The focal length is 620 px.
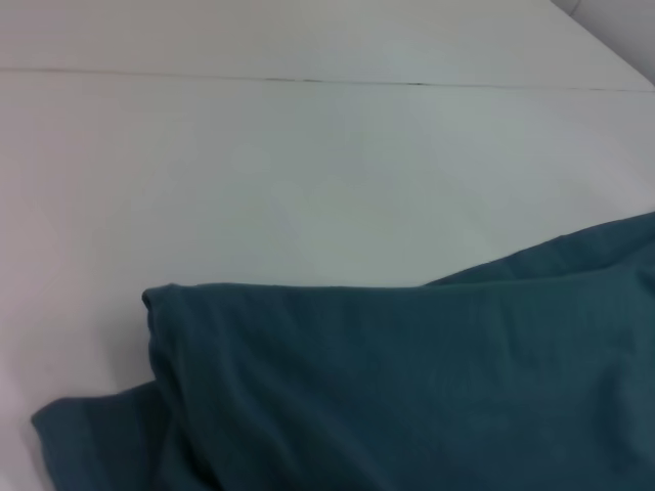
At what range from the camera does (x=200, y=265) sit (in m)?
0.285

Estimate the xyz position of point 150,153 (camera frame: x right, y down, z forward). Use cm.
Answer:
(-8.9, -5.0, 32.7)

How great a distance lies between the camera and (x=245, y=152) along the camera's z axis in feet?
1.178

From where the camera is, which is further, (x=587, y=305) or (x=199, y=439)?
(x=587, y=305)

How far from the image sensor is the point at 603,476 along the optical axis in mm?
283

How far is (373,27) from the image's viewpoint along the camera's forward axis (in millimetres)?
574

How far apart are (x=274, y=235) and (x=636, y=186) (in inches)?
14.79

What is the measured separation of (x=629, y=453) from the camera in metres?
0.296

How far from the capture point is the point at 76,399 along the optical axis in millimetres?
211

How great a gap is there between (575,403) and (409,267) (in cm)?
10.6

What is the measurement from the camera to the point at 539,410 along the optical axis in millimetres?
297

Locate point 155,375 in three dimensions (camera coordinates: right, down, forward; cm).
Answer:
(-6.0, 4.6, 22.8)

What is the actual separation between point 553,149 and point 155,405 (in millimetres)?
426

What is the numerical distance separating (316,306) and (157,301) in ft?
0.228

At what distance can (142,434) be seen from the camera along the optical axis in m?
0.213

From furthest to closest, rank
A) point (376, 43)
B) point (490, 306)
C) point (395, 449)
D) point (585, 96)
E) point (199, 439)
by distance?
1. point (585, 96)
2. point (376, 43)
3. point (490, 306)
4. point (395, 449)
5. point (199, 439)

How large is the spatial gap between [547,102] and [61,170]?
476mm

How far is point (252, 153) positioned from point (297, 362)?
157 mm

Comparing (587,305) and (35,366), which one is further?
(587,305)

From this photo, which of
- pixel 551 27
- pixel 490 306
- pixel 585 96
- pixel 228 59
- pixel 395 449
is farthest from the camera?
pixel 551 27

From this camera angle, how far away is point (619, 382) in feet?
1.044

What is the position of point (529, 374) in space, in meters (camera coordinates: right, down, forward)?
(0.104, 0.062, 0.312)

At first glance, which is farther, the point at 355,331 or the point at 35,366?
the point at 355,331
